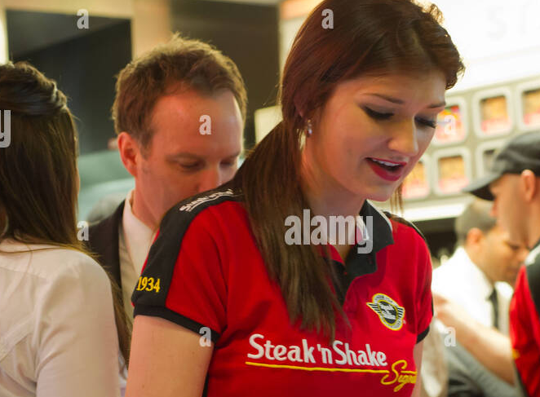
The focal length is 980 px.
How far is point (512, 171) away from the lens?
3428 mm

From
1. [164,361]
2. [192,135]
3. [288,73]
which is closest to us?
[164,361]

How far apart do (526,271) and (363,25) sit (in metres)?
1.75

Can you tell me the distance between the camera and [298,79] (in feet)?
5.42

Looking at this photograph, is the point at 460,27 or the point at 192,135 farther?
the point at 460,27

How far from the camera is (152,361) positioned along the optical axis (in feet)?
4.70

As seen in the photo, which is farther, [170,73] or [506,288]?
[506,288]

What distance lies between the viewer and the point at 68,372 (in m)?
1.61

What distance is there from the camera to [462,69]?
1692mm

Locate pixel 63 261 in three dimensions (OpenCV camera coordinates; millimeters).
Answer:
(-348, 107, 1680)

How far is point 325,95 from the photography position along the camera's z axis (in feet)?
5.28

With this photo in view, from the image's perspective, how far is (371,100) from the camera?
5.13 ft

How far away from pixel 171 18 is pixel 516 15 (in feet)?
6.99

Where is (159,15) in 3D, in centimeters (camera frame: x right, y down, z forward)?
(-65, -108, 597)

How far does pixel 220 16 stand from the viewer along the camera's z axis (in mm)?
5994

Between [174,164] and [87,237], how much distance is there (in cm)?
33

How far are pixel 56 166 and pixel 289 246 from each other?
50 cm

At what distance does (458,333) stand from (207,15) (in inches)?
117

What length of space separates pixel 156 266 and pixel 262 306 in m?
0.17

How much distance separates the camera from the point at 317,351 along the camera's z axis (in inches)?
59.8

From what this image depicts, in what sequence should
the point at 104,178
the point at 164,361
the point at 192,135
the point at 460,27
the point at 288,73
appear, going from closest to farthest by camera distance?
the point at 164,361 → the point at 288,73 → the point at 192,135 → the point at 460,27 → the point at 104,178

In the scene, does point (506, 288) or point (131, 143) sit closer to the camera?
point (131, 143)

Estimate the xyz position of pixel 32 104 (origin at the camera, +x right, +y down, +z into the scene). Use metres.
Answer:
(-0.42, -0.17, 1.80)
